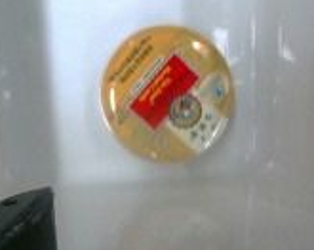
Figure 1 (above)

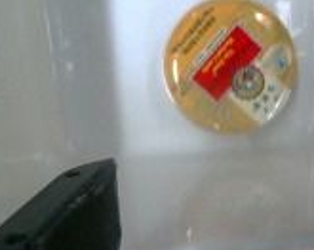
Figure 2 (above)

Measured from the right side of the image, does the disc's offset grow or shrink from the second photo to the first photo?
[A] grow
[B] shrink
A
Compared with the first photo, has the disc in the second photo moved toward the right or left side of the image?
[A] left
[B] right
B
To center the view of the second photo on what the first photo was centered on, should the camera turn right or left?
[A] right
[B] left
A
